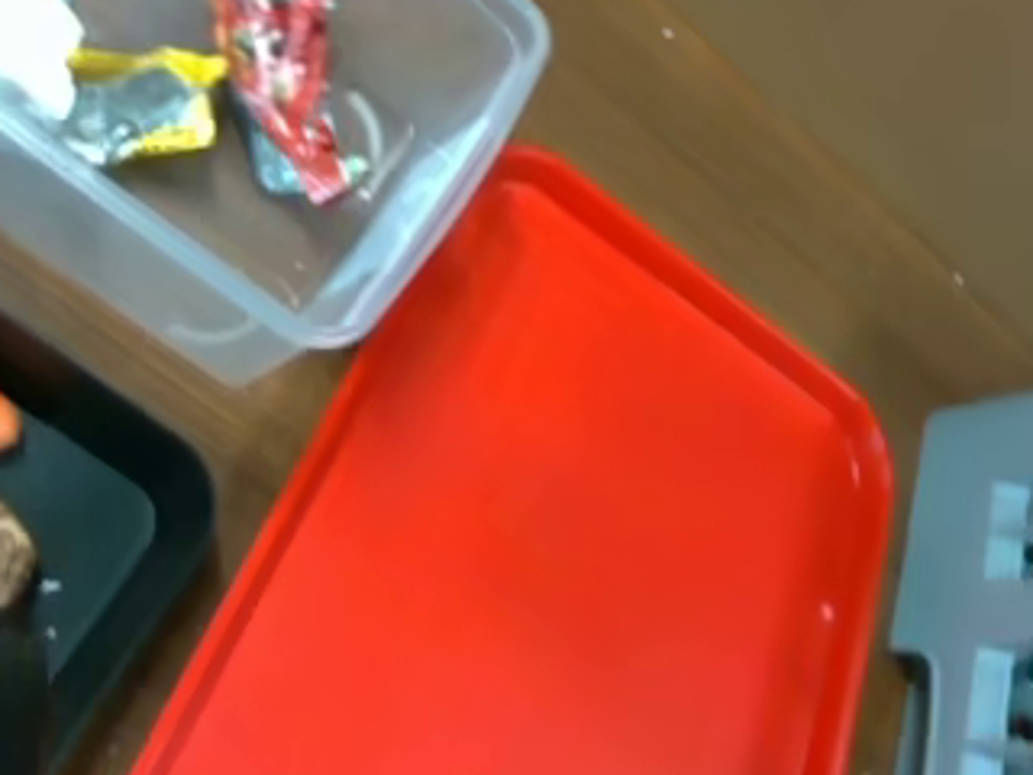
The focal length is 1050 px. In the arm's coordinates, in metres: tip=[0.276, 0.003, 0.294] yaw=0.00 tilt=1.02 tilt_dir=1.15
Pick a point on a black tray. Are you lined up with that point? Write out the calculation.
Black tray: pixel (101, 479)
Going straight down, the gripper lands at: (21, 737)
Gap right in the picture ≈ 0.008 m
Gap up in the picture ≈ 0.084 m
Picture right, in the arm's axes = (cos(yaw), sin(yaw)) = (cos(0.00), sin(0.00)) = (1.000, 0.000)
Picture up, in the arm's axes = (-sin(yaw), cos(yaw)) = (0.000, 1.000)
Move = gap right * picture right + gap up * picture up = 0.008 * (1.000, 0.000) + 0.084 * (0.000, 1.000) = (0.008, 0.084) m
New position = tip + move = (0.276, 0.003) + (0.008, 0.084) = (0.284, 0.087) m
Distance to move = sqrt(0.008^2 + 0.084^2) = 0.084 m
Lined up (within 0.02 m)? 0.084 >= 0.02, so no
